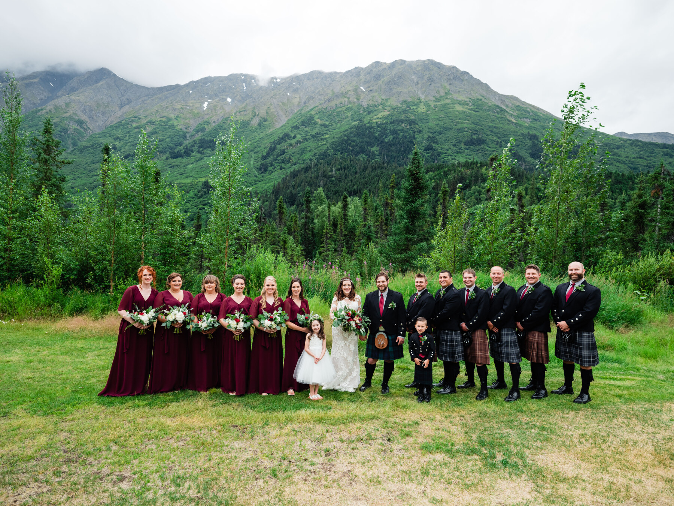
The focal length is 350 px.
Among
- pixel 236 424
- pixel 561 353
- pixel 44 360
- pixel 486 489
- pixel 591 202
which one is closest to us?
pixel 486 489

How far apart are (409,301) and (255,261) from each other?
339 inches

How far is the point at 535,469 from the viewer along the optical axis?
4.27 meters

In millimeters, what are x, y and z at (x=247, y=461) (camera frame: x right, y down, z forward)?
(-1144, 2674, 4422)

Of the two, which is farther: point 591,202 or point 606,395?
point 591,202

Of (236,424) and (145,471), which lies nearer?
(145,471)

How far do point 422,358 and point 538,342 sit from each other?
2258 millimetres

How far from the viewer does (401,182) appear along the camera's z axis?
28.0 m

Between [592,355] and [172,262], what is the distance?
16.6 metres

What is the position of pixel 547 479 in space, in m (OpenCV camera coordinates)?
(2.49, 2.67, 4.07)

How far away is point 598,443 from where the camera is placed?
4.93 metres

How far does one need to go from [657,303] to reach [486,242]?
26.1 feet

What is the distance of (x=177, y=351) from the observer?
6.95 metres

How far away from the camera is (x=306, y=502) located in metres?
3.66

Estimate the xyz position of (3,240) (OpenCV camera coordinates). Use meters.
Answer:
(-14.28, -0.54, 14.80)

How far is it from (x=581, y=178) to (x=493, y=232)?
13.7 feet

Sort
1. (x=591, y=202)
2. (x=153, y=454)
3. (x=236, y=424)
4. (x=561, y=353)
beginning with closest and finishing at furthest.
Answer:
1. (x=153, y=454)
2. (x=236, y=424)
3. (x=561, y=353)
4. (x=591, y=202)

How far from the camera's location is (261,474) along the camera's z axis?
13.6ft

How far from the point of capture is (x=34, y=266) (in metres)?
15.1

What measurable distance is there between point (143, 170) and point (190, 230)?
3.49 metres

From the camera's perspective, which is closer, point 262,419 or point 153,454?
point 153,454

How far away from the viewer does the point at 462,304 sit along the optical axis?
6750 millimetres

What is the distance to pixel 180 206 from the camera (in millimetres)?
17781
